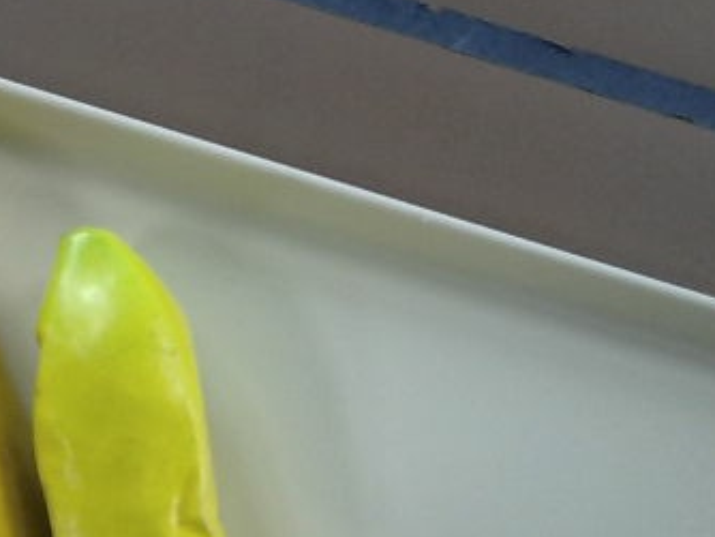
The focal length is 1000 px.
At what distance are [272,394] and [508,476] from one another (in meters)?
0.051

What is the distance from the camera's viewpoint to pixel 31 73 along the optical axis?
0.213 m

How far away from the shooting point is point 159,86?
21.8cm

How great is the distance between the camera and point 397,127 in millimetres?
225

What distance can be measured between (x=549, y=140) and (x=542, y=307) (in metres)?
0.039

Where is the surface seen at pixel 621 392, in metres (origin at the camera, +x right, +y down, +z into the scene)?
(0.055, 0.026, 0.219)

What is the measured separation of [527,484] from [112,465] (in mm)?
89

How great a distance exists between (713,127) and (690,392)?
0.205ft

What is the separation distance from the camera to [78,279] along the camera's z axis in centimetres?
17.6

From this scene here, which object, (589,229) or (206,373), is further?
(589,229)

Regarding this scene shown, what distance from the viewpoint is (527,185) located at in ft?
0.746

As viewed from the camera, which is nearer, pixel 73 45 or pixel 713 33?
pixel 73 45

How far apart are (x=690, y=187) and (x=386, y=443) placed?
0.092m

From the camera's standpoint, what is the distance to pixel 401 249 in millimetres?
214

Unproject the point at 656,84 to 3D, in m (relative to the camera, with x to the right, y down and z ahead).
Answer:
(0.070, -0.043, 0.237)

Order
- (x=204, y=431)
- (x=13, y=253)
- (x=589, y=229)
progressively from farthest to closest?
(x=589, y=229)
(x=13, y=253)
(x=204, y=431)

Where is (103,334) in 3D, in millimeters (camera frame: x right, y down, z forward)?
(-44, 12, 172)

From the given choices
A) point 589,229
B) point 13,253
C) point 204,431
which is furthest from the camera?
point 589,229

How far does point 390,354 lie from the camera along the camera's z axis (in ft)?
0.699

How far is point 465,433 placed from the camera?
0.698ft

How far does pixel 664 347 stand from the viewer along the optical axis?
0.728 ft

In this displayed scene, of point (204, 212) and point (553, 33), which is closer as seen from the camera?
point (204, 212)

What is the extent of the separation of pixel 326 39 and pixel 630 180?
7.6 centimetres
